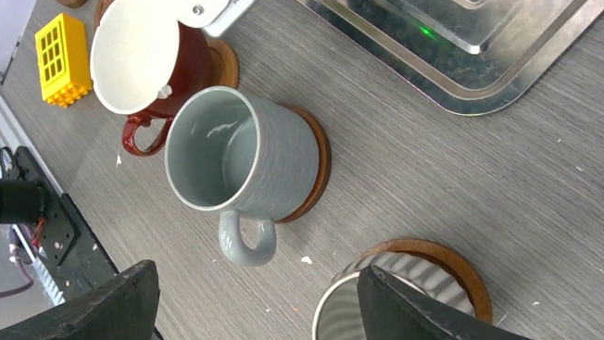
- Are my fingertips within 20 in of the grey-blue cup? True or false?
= true
